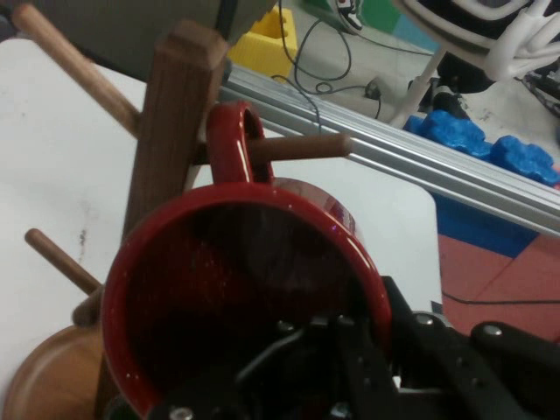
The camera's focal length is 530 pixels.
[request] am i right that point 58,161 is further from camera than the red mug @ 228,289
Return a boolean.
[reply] True
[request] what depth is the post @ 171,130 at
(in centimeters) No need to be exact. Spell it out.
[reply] Nineteen centimetres.
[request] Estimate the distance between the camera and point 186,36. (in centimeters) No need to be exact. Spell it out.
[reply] Eighteen centimetres.
